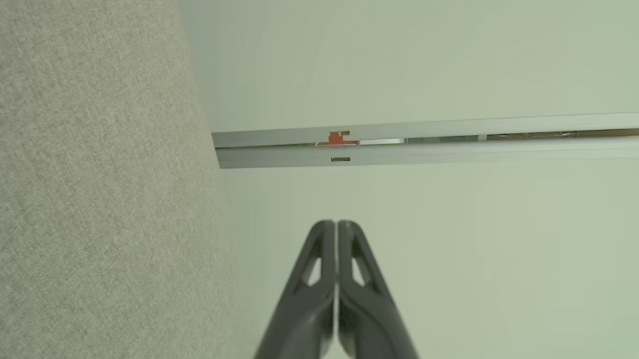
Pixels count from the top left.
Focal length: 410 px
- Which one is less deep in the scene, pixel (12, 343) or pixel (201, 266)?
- Pixel (12, 343)
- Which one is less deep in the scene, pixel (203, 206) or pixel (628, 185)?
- Pixel (203, 206)
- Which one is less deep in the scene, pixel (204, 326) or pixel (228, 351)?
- Pixel (204, 326)
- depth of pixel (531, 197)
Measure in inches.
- 30.3 inches
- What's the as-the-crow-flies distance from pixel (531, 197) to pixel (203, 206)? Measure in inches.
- 25.4 inches
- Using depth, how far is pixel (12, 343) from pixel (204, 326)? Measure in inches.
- 8.1 inches
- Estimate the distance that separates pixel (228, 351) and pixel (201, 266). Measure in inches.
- 4.7 inches
